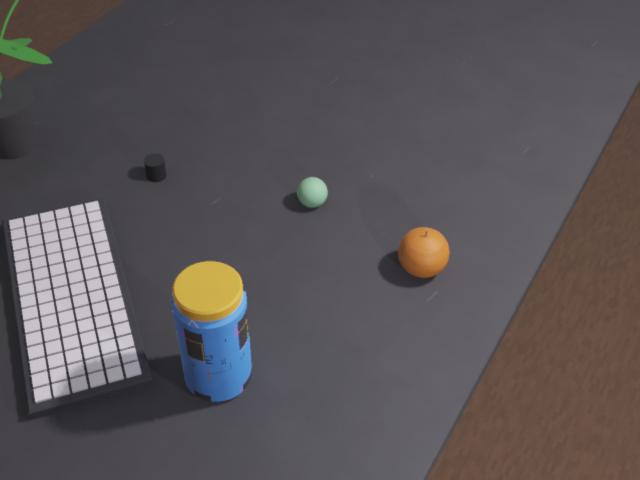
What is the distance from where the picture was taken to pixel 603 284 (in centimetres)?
215.2

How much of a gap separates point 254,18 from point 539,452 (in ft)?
3.621

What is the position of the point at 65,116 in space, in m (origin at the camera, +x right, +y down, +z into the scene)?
(-0.374, -0.182, 1.220)

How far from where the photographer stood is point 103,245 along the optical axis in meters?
1.019

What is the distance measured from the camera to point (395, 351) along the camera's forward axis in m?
0.936

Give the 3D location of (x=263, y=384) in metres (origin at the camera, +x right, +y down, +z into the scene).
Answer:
(-0.062, 0.157, 0.903)

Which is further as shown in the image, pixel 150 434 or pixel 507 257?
pixel 507 257

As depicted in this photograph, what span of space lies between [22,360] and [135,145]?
0.387 metres

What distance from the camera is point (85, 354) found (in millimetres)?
906

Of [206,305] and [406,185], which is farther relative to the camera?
[406,185]

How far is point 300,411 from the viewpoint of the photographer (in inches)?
34.66

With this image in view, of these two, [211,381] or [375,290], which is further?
[375,290]

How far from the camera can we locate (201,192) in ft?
3.649

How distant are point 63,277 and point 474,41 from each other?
0.779 metres

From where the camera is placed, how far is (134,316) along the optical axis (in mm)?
948

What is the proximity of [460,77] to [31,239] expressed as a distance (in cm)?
69.0

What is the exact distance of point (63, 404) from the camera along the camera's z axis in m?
0.868
